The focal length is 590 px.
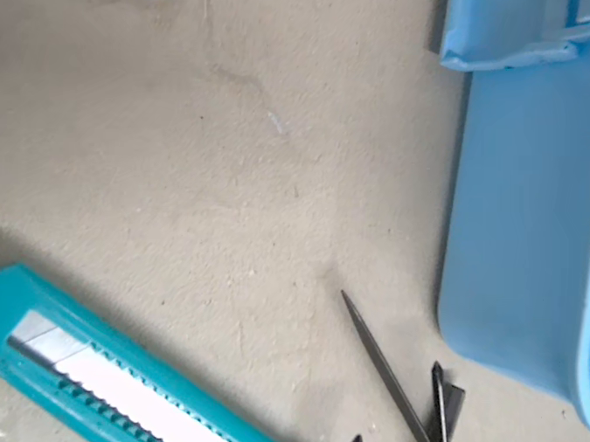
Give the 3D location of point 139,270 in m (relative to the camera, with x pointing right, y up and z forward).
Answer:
(-0.047, -0.014, 0.179)

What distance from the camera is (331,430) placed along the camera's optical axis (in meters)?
0.219

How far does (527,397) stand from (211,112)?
0.623 ft

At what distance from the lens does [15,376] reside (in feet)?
0.507

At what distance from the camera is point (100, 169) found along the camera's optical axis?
0.171 meters

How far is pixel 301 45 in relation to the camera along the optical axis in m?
0.201

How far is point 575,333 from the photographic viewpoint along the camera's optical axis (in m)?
0.172

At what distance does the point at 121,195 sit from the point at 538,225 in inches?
5.20

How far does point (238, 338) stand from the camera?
197mm

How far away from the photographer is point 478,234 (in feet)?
0.706

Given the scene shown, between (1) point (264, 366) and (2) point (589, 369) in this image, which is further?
(1) point (264, 366)

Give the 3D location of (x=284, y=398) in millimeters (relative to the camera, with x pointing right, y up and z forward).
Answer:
(-4, -57, 208)

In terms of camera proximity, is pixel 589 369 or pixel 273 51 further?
pixel 273 51

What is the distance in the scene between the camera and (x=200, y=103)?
184 millimetres

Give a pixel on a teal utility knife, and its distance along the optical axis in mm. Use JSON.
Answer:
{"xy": [126, 398], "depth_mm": 171}

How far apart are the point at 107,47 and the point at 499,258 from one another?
14.4 cm

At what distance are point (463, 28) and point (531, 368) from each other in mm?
117

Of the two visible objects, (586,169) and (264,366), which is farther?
(264,366)
